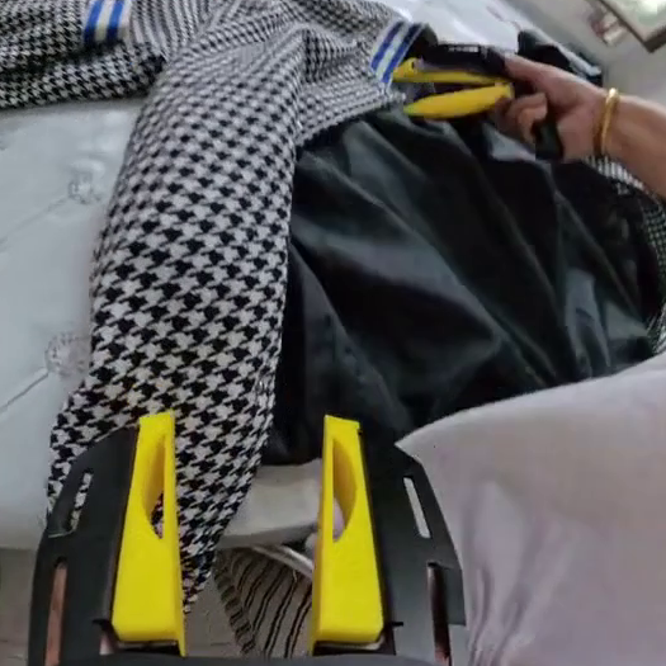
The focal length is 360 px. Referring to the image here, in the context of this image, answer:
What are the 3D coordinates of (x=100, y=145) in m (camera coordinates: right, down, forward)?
(-0.192, -0.180, 0.257)

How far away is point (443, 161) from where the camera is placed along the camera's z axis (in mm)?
363

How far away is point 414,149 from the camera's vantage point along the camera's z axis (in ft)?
1.19

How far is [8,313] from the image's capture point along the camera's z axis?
0.603ft

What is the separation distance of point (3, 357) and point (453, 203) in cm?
41.1

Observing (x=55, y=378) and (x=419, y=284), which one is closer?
(x=55, y=378)

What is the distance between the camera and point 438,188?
1.163 ft

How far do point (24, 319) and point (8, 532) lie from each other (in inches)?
5.93

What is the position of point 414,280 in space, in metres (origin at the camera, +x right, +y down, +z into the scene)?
(0.062, -0.040, 0.274)

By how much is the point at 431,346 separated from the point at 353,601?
22.9 cm

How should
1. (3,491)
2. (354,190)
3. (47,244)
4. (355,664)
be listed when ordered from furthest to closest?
1. (354,190)
2. (47,244)
3. (3,491)
4. (355,664)

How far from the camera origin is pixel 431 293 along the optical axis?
0.27m

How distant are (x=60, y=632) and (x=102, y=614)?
0.01 meters

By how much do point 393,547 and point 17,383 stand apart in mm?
244

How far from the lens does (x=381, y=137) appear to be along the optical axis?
353mm

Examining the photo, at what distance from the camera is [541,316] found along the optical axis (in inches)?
13.59

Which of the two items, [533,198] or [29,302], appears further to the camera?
[533,198]

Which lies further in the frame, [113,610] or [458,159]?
[458,159]

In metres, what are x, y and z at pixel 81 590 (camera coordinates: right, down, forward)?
(-0.049, 0.050, 0.046)

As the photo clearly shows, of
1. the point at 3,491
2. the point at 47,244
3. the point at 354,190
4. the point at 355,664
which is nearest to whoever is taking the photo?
the point at 355,664

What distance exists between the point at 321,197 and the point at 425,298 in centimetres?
11.4

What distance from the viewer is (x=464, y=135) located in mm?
409

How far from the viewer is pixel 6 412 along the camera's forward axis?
163 mm
